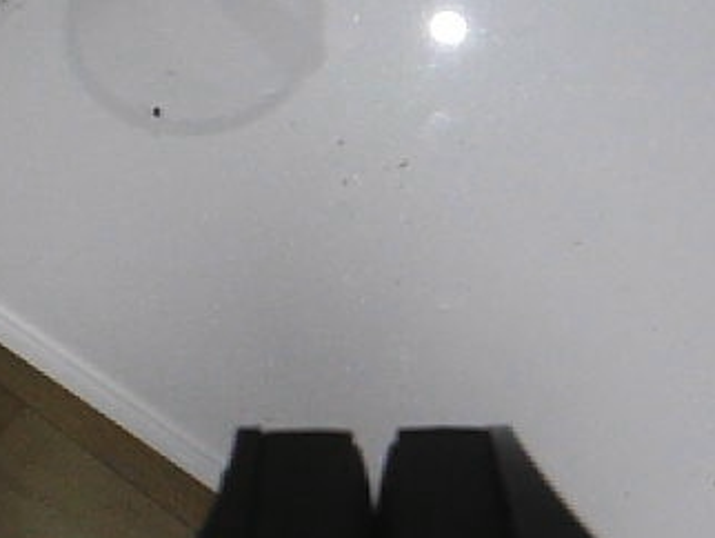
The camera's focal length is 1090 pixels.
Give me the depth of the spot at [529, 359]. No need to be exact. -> 35 centimetres
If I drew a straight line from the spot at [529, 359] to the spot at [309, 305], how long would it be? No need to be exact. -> 7 centimetres
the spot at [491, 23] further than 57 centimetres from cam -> No
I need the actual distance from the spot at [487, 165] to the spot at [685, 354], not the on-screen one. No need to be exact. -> 9 centimetres
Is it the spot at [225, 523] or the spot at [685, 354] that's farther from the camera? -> The spot at [685, 354]
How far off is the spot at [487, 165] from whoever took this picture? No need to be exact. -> 38 centimetres
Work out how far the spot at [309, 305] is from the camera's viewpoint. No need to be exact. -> 36 centimetres
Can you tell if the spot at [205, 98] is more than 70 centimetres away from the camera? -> No
